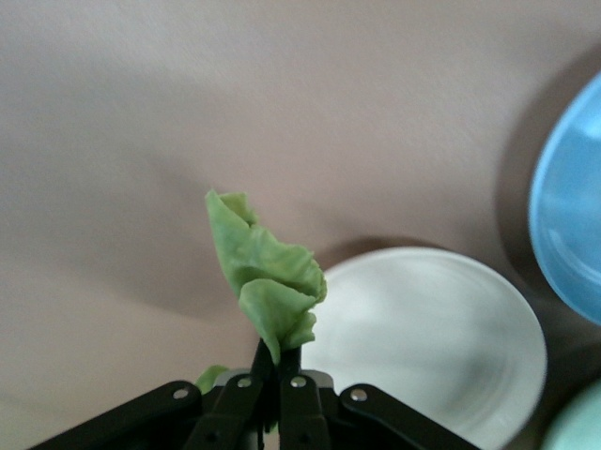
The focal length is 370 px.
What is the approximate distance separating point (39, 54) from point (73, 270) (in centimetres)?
15.0

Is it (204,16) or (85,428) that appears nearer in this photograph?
(85,428)

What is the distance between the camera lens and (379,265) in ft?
0.814

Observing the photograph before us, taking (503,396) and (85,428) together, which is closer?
(85,428)

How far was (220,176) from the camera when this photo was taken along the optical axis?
0.822 ft

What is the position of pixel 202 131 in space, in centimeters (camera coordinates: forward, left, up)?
(24.2, 6.7, 6.5)

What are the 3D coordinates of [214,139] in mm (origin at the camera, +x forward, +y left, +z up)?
(244, 60, 60)

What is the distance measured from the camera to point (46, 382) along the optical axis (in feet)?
1.004

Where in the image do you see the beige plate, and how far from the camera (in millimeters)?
(441, 338), 272 millimeters

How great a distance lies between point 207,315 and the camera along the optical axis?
0.282m

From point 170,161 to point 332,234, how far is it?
0.123 meters

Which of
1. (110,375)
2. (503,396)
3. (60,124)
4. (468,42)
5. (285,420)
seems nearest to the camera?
(285,420)

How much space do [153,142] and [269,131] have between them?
0.259 ft

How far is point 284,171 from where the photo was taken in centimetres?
24.8

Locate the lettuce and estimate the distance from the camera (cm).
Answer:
(268, 282), 14.6 cm

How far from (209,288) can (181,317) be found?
0.115 ft

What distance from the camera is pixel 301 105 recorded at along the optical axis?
235mm

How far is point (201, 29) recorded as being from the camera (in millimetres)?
225

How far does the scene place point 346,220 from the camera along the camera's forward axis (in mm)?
256
